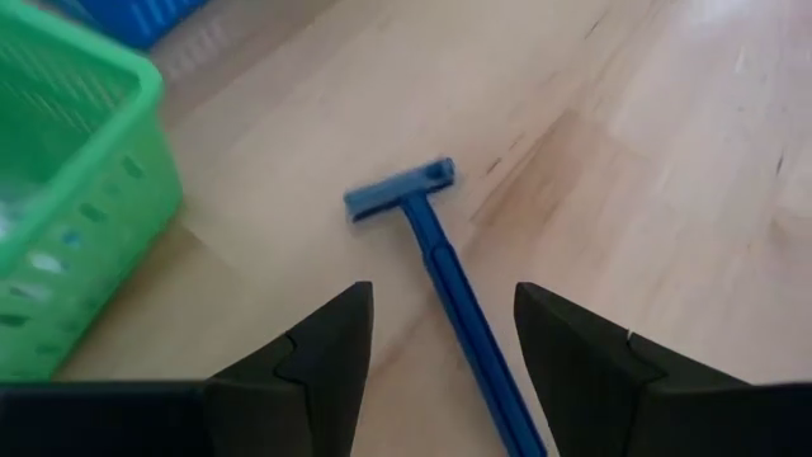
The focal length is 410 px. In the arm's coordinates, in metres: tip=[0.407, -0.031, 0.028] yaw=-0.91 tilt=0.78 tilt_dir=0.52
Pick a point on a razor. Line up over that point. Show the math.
Razor: pixel (438, 272)
Going straight down, the gripper lands at: (426, 326)
Gap right in the image: about 0.000 m
Gap up in the image: about 0.014 m
Image right, in the arm's axes = (cos(yaw), sin(yaw)) = (cos(-0.91), sin(-0.91)) = (0.614, -0.790)
Image up, in the arm's axes = (-sin(yaw), cos(yaw)) = (0.790, 0.614)
Move = gap right * image right + gap up * image up = 0.000 * (0.614, -0.790) + 0.014 * (0.790, 0.614) = (0.011, 0.009) m
New position = tip + move = (0.407, -0.031) + (0.011, 0.009) = (0.418, -0.022) m
Distance to move = sqrt(0.011^2 + 0.009^2) = 0.014 m
Lined up to begin with (within 0.02 m)? 0.014 < 0.02, so yes
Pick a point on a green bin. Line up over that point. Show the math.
Green bin: pixel (76, 191)
Going straight down, the gripper lands at: (426, 326)
Gap right in the image: about -0.084 m
Gap up in the image: about 0.016 m
Image right, in the arm's axes = (cos(yaw), sin(yaw)) = (cos(-0.91), sin(-0.91)) = (0.614, -0.790)
Image up, in the arm's axes = (-sin(yaw), cos(yaw)) = (0.790, 0.614)
Move = gap right * image right + gap up * image up = -0.084 * (0.614, -0.790) + 0.016 * (0.790, 0.614) = (-0.039, 0.076) m
New position = tip + move = (0.407, -0.031) + (-0.039, 0.076) = (0.368, 0.045) m
Distance to move = sqrt((-0.039)^2 + 0.076^2) = 0.085 m
Lined up to begin with (within 0.02 m)? 0.085 >= 0.02, so no
